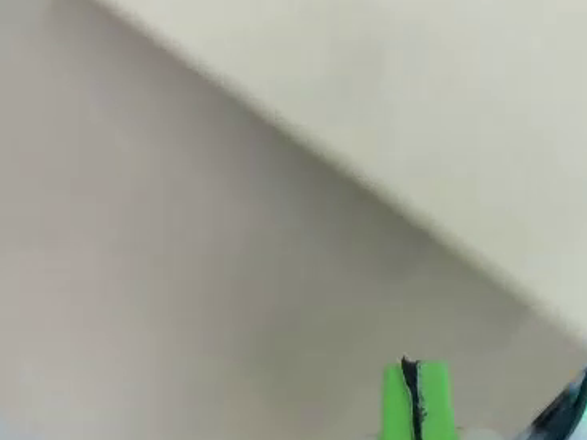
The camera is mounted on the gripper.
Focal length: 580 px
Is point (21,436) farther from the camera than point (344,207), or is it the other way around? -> Point (21,436).
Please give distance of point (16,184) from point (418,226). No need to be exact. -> Around 256 mm.
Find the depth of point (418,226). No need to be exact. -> Around 336 mm.
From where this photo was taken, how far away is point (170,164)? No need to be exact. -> Around 339 mm.
